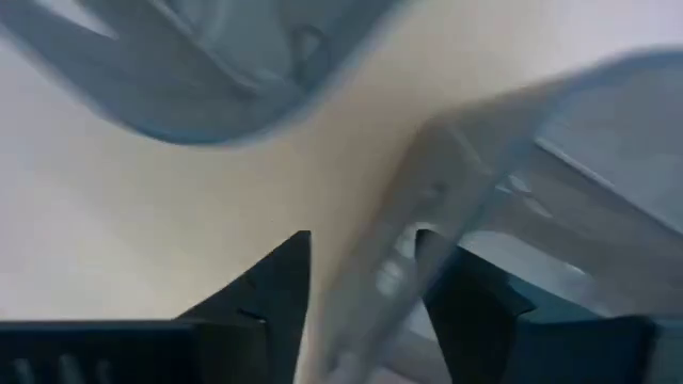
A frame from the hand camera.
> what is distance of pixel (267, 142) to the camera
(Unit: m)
0.136 m
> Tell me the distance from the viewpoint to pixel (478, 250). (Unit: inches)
5.8 in
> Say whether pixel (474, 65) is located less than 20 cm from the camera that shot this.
yes
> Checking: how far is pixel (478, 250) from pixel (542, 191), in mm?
36 mm
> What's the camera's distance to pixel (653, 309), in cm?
16.2 cm
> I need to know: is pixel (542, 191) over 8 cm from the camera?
yes
